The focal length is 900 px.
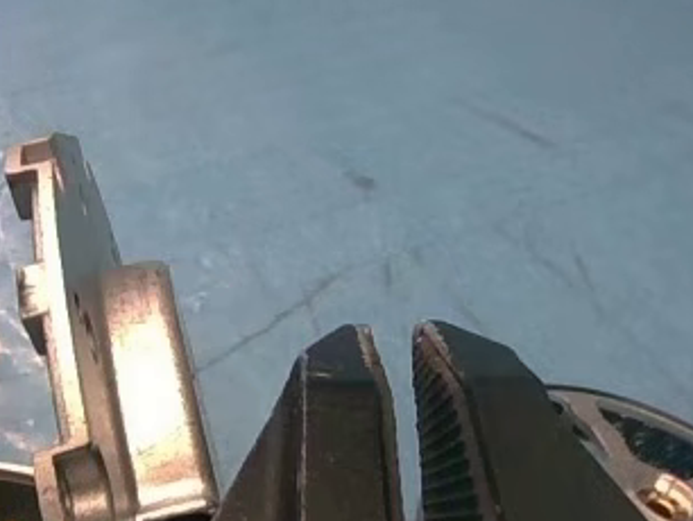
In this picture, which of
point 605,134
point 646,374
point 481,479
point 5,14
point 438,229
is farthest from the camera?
point 5,14

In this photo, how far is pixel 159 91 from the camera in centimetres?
32.3

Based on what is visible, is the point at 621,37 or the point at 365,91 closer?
the point at 365,91

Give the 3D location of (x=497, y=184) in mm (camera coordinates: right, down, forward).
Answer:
(49, -25, 293)

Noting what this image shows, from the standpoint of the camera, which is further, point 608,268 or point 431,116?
point 431,116

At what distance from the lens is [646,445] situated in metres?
0.196

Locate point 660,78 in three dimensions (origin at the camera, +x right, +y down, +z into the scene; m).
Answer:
(0.121, -0.070, 0.349)

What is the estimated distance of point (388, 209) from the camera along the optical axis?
279 millimetres

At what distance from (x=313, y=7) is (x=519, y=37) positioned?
0.087 meters

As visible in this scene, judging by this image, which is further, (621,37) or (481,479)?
(621,37)

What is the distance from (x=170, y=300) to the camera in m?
0.129

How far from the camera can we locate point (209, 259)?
256 millimetres

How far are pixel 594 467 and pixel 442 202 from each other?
0.212 metres

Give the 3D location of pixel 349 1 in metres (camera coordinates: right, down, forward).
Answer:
(0.001, -0.112, 0.385)

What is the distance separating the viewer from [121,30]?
357 millimetres

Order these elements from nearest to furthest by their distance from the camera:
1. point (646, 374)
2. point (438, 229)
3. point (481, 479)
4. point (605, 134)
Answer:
point (481, 479), point (646, 374), point (438, 229), point (605, 134)

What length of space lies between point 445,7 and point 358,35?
0.047 meters

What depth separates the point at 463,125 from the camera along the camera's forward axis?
0.316 metres

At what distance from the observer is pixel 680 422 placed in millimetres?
205

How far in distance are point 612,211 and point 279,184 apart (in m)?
0.105

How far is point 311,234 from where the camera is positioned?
26.8 cm

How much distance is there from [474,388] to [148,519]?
0.152ft

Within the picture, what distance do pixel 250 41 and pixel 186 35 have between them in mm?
26
